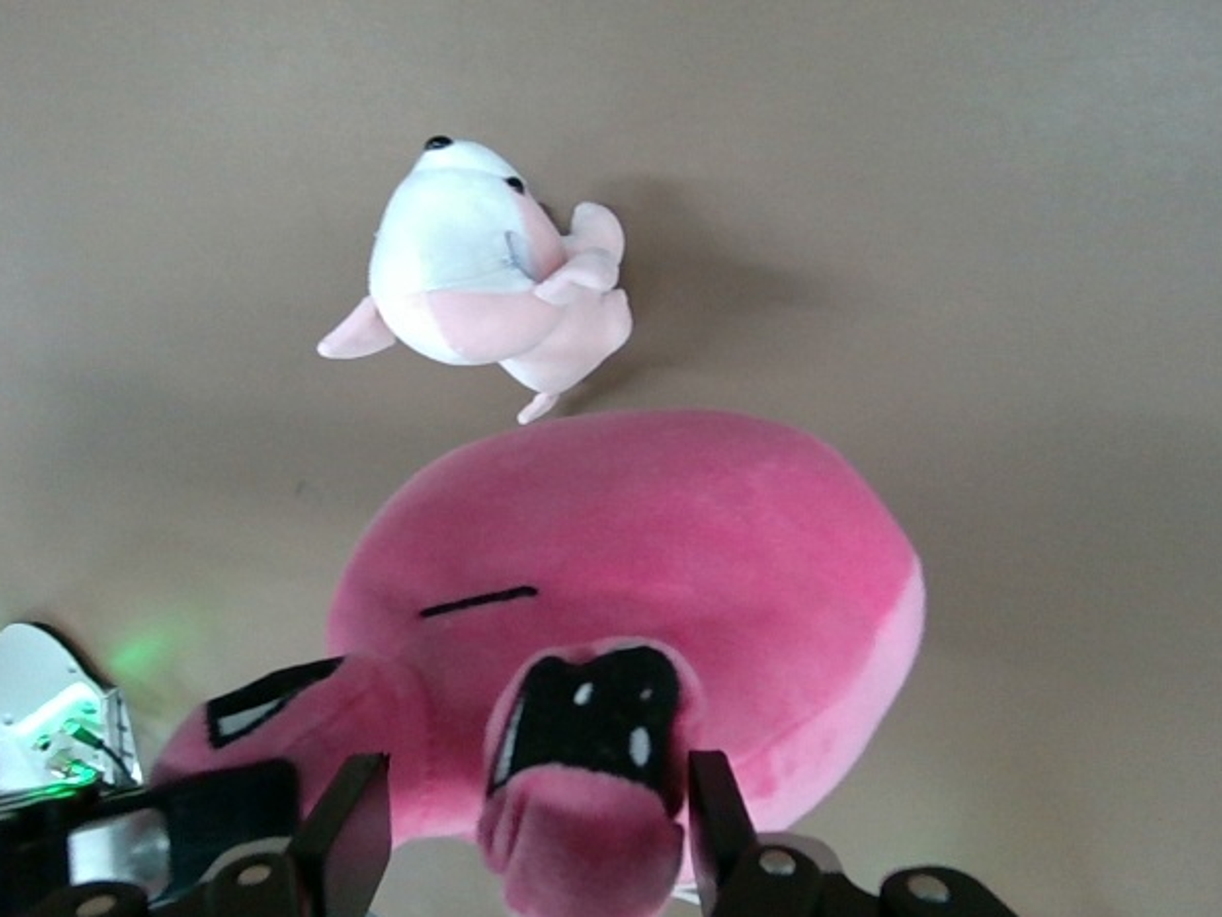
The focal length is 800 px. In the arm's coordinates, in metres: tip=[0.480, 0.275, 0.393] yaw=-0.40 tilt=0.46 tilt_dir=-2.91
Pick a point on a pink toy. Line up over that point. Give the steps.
Pink toy: at (476, 282)
Going straight down, the gripper lands at: (537, 784)
Offset right in the image: about -0.136 m
Offset up in the image: about 0.070 m
Image right, in the arm's axes = (cos(yaw), sin(yaw)) = (cos(-0.40), sin(-0.40)) = (0.921, -0.389)
Image up, in the arm's axes = (-sin(yaw), cos(yaw)) = (0.389, 0.921)
Move = offset right * image right + offset up * image up = -0.136 * (0.921, -0.389) + 0.070 * (0.389, 0.921) = (-0.098, 0.117) m
New position = tip + move = (0.480, 0.275) + (-0.098, 0.117) = (0.382, 0.392) m
Distance to move = sqrt((-0.098)^2 + 0.117^2) = 0.153 m
Lined up before the move (within 0.02 m)? 0.153 >= 0.02, so no
